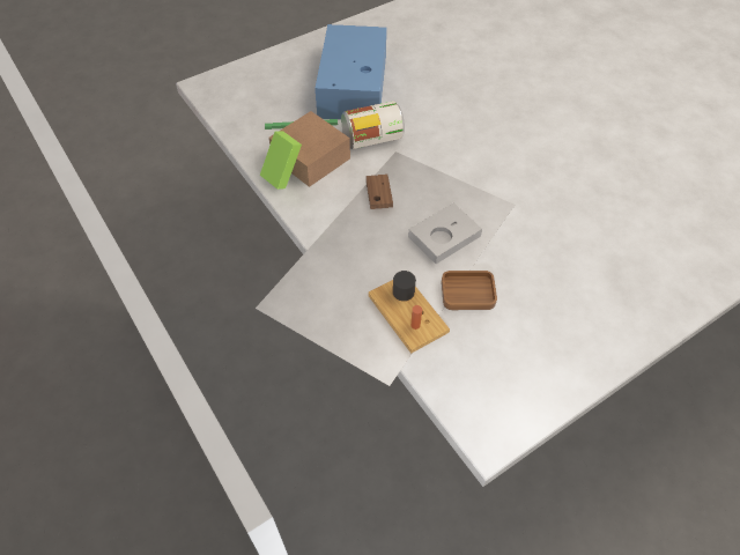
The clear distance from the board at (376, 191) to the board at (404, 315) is 16cm.
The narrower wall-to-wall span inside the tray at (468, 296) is 6cm.
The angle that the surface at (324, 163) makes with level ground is 89 deg.
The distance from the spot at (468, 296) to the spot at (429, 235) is 13cm.
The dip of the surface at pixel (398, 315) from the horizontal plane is 0 deg.
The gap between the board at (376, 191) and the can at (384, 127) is 7cm.
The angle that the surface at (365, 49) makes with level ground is 0 deg.
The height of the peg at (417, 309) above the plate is 5cm.
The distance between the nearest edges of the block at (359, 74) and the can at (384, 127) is 1cm.
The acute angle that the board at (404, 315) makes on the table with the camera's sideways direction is 58 deg.
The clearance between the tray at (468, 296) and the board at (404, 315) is 2cm.
